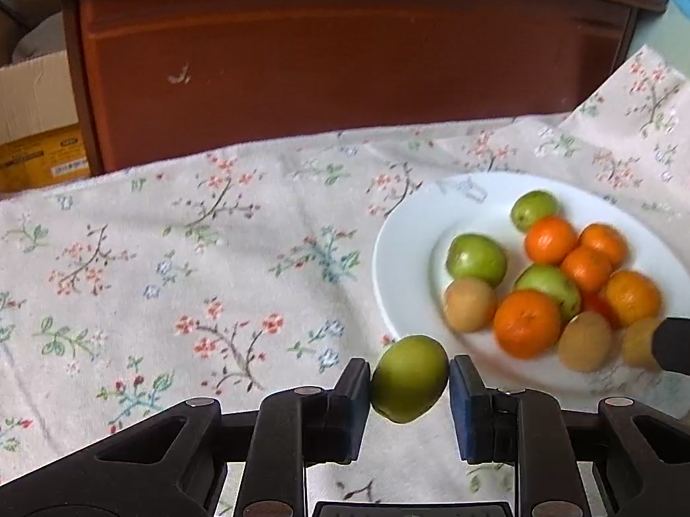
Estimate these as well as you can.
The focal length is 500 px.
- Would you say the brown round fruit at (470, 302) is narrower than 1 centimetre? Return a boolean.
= False
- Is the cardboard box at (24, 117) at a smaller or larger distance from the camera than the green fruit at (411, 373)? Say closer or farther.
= farther
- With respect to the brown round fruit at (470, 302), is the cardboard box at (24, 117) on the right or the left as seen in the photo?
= left
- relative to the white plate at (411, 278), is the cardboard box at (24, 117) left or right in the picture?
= left
